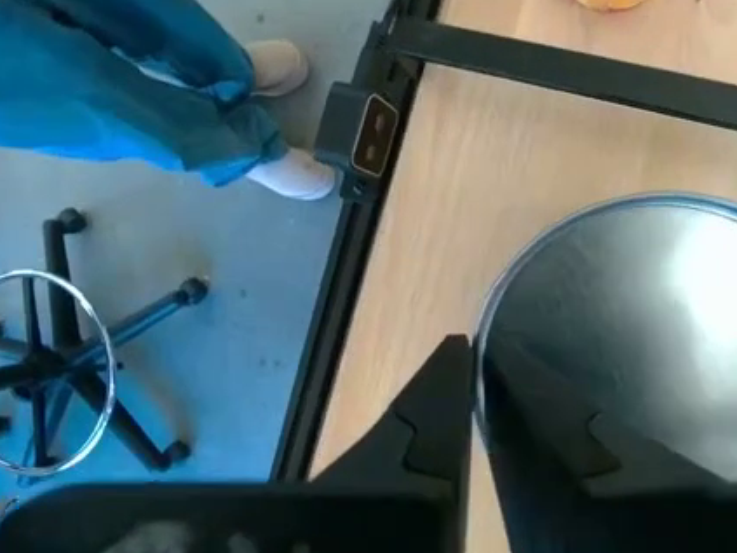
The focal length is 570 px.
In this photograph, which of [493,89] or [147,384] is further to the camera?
[147,384]

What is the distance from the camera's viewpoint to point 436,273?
205 millimetres

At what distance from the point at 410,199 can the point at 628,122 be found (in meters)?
0.08

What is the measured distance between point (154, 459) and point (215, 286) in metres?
0.40

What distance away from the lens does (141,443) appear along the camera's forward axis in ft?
4.28

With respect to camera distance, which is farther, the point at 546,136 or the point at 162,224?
the point at 162,224

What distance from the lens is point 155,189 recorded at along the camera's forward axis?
136.2 cm

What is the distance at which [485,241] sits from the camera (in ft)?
0.65

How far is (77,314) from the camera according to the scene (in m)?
1.37

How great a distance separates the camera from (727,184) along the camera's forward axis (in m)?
0.17

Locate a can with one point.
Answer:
(685, 327)

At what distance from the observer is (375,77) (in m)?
0.33

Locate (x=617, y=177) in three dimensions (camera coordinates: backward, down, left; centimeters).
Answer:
(-18.2, -3.4, -8.4)

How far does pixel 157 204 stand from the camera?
136.2 centimetres

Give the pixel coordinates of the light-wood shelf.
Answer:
[441,196]

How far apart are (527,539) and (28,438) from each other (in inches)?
64.67

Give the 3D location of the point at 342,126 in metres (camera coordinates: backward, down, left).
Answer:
(-0.312, -0.083, 0.014)

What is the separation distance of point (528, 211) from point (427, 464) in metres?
0.15

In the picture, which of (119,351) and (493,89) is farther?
(119,351)
